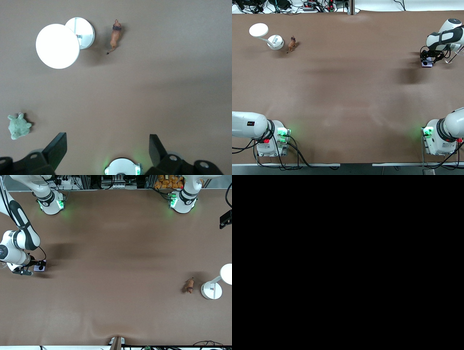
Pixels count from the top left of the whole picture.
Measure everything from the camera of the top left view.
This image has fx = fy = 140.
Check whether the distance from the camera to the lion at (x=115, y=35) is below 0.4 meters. no
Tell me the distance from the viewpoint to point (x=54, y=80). 0.630 meters
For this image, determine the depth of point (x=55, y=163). 0.125 meters
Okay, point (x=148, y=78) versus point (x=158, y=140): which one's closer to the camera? point (x=158, y=140)
